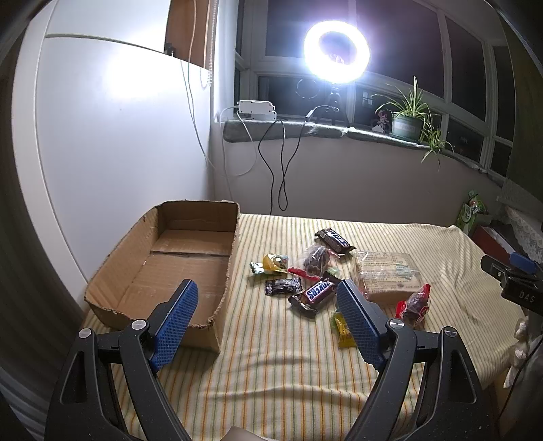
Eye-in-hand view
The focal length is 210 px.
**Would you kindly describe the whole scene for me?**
A cloth-covered table stands in a room, with an open box on the left and several small packets and a clear container to its right. Behind it is a wide window, dark outside, with a potted plant on the sill and a bright ring of light against the glass. Dark gripper jaws reach in from the bottom of the view.

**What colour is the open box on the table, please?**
The open box is brown.

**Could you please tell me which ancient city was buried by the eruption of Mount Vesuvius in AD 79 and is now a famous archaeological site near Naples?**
That city was Pompeii.

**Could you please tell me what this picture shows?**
It shows a table with a striped cloth, holding an open box and a scattering of small wrapped packets, with dark gripper jaws in the foreground.

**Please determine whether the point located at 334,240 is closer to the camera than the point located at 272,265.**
No

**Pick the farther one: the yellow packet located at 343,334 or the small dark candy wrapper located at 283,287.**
The small dark candy wrapper

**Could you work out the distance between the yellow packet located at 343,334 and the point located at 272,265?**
14 cm

